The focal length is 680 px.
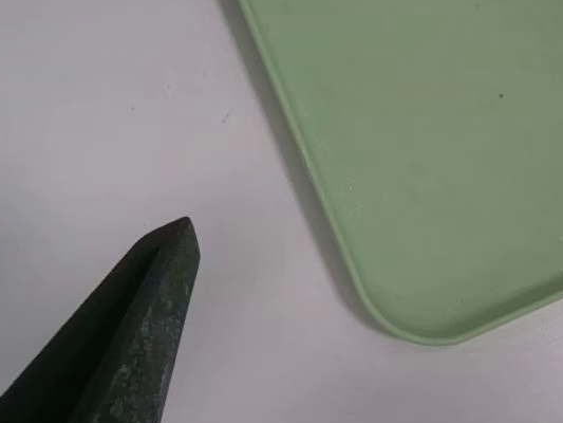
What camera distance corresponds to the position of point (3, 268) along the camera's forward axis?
28.1 centimetres

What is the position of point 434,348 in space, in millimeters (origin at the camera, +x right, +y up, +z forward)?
(63, -56, 271)

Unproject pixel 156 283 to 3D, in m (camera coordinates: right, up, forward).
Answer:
(-0.018, -0.011, 0.105)

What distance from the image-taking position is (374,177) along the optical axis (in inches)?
10.96

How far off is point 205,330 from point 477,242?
0.116m

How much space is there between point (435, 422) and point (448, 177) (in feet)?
0.332

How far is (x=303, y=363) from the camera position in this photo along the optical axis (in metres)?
0.272

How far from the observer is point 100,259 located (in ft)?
0.919

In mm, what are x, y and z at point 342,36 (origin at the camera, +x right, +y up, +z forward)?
(26, 71, 286)

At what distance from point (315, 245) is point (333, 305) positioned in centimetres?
2.5

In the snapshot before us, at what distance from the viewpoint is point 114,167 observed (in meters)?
0.284

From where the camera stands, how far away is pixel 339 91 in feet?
0.928

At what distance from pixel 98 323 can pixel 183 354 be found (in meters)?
0.183

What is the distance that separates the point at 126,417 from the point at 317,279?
0.187m

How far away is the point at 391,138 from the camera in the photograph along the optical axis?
280 mm

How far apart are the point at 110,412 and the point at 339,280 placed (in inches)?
7.68

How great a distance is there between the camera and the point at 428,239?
27.5 cm

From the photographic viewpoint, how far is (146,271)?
0.109 metres
